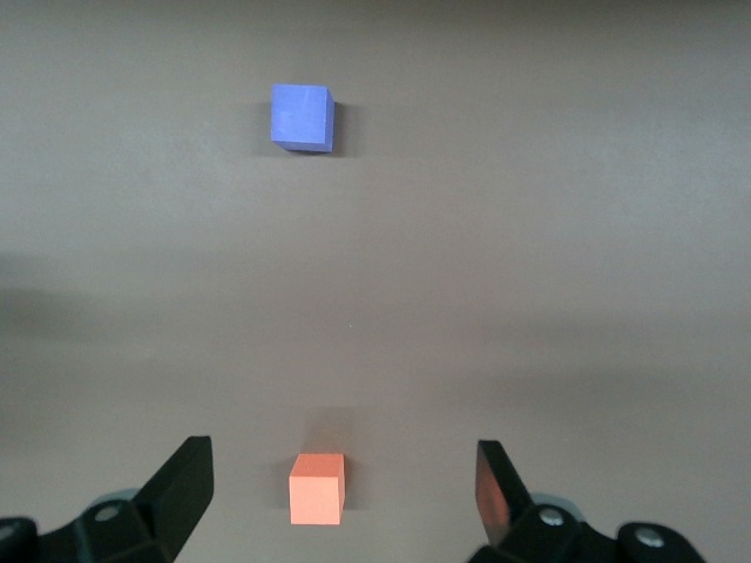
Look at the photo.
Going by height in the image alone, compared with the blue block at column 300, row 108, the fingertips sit lower.
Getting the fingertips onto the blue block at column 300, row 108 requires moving 0.069 m to the left, 0.209 m up and 0.349 m forward.
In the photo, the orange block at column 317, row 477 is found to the left of the gripper.
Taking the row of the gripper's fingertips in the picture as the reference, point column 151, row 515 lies below it.
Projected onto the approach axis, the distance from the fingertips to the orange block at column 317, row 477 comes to 0.359 m.
